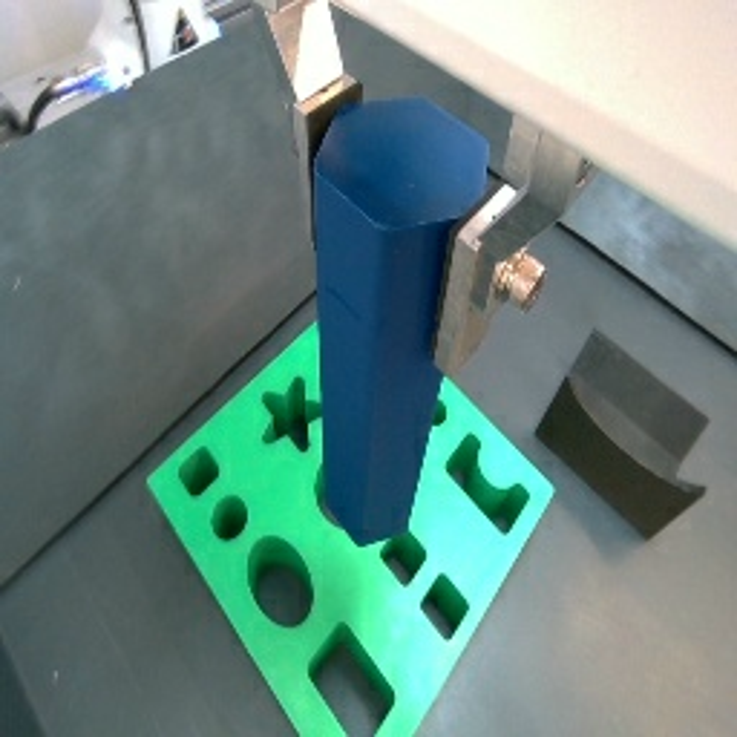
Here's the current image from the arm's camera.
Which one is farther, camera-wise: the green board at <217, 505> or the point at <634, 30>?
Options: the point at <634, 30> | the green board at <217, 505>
the green board at <217, 505>
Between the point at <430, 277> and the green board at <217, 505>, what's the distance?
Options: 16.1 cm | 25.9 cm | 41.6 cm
25.9 cm
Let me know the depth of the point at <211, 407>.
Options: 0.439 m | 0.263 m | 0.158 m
0.439 m
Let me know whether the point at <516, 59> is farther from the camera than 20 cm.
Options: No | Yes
No
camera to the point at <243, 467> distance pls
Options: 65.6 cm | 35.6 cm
35.6 cm
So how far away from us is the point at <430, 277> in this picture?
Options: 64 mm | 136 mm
136 mm
